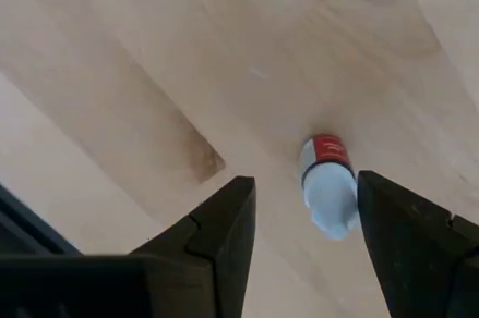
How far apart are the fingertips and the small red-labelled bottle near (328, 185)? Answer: 7 millimeters
